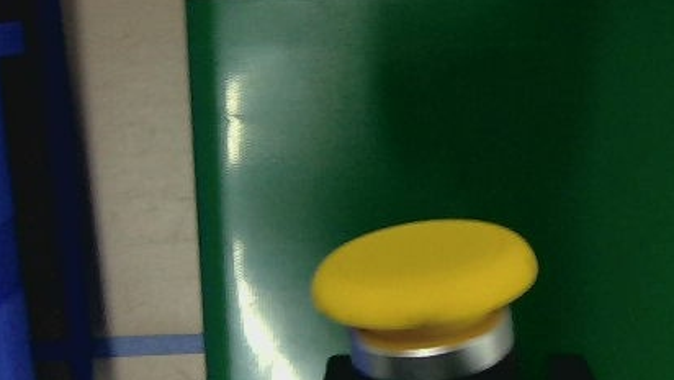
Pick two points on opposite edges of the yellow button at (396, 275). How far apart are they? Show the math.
Actual span ≈ 4.1 cm
Endpoints: (314, 275), (535, 275)
Apparent span = 535 − 314 = 221 px
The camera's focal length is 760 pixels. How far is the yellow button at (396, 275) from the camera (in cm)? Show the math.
Distance from the camera = focal length × actual span / apparent span = 760 × 4.1 / 221 = 14.1 cm
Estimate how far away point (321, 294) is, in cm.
14.0
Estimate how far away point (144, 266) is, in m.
0.345
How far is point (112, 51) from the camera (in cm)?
32.8
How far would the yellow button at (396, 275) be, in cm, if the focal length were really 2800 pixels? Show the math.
Distance from the camera = focal length × actual span / apparent span = 2800 × 4.1 / 221 = 51.9 cm
